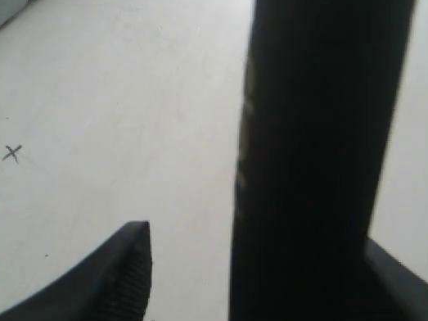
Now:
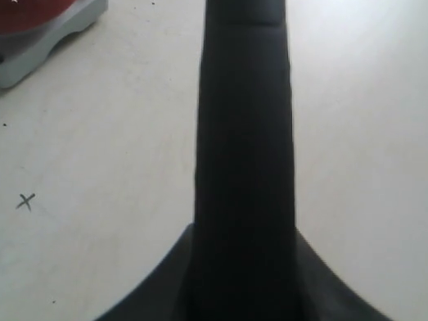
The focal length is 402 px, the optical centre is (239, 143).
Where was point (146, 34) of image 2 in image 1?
out of view
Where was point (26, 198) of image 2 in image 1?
[12, 150]
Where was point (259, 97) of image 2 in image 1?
moved
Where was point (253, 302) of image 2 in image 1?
on the gripper
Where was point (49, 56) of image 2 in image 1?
[30, 0]
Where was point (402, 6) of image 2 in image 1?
out of view
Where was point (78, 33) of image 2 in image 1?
out of view
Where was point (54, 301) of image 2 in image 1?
[46, 255]
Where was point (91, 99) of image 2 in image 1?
[77, 47]
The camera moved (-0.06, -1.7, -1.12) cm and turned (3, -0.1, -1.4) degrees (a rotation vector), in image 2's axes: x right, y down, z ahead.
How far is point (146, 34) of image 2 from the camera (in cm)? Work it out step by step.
Same point in image 1: out of view, so can't triangulate
Depth by eye: about 26.1 cm
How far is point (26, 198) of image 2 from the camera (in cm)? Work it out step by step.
Same point in image 1: (12, 150)
Lens distortion: small
With the camera's turn undone = (12, 150) rotated by (-3, 0.1, 1.4) degrees = (12, 166)
Disparity in y = 166 - 198 = -32 px
Pixels from centre = 166 - 143 = 23 px
Depth = (focal length * move down - pixels from centre * move ahead) / disparity = (402 * (-1.7) - 23 * (-1.12)) / (-32) = (-683.4 - (-25.76)) / (-32) = -657.64 / (-32) = 20.6 cm
